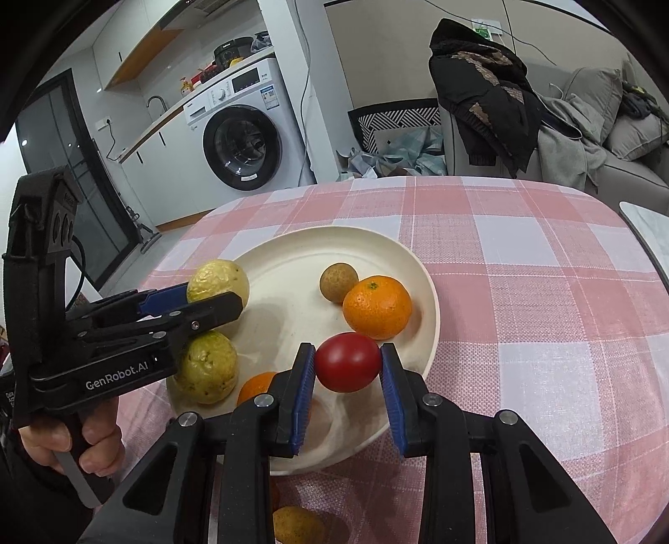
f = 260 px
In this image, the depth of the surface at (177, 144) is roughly 1159 millimetres.
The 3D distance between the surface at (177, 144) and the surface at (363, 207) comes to 1611 millimetres.
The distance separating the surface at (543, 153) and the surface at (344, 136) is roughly 960 millimetres.
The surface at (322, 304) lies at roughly 190 millimetres from the camera.
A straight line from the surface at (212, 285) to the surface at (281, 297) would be 61 millimetres long.
